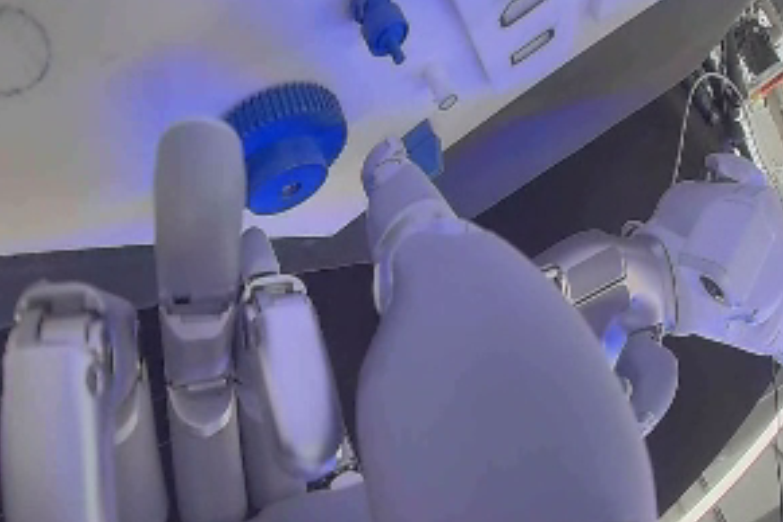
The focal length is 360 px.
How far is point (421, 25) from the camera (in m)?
0.127
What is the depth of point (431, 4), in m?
0.118
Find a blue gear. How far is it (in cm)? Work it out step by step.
Location: (291, 135)
Edges: (278, 86), (306, 198)
Span in pixels = sqrt((306 - 278)^2 + (198 - 86)^2) = 115 px
Real span ≈ 4.1 cm
Distance from the camera = focal length * real span / span in pixels = 360 * 4.1 / 115 = 12.8 cm
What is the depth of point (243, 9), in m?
0.087
